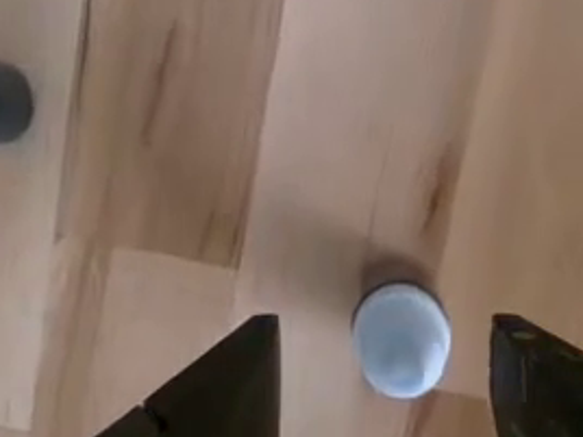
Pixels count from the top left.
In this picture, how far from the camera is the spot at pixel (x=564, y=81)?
0.147 m
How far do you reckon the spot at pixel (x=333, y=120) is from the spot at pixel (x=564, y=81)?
0.050 m
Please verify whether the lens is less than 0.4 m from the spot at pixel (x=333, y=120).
yep
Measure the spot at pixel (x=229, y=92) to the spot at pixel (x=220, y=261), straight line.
0.038 m
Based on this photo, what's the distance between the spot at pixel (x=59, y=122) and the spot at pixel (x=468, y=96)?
0.091 m
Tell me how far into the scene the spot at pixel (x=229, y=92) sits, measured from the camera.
0.155 m
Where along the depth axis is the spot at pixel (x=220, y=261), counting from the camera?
0.161 m
